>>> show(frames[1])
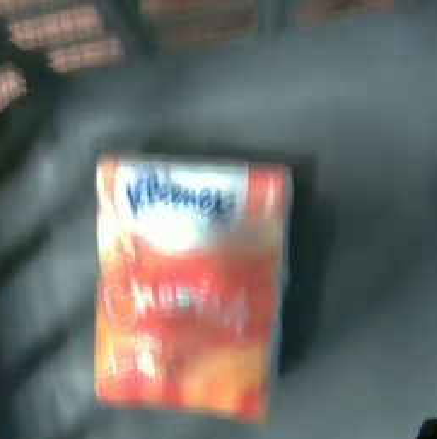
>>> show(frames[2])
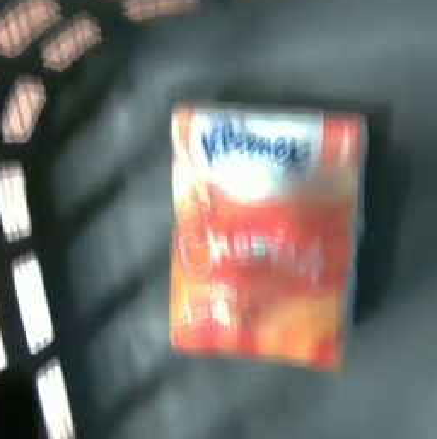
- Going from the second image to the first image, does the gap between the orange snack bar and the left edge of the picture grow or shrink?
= shrink
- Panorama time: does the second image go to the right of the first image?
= no
